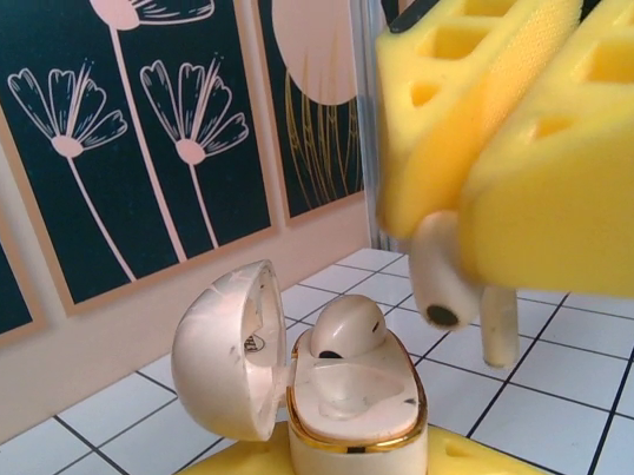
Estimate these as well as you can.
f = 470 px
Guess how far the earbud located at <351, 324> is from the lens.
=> I'd say 0.086 metres.
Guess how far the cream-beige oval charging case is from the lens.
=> I'd say 0.072 metres.
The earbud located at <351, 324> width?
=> Looks like 0.014 metres.
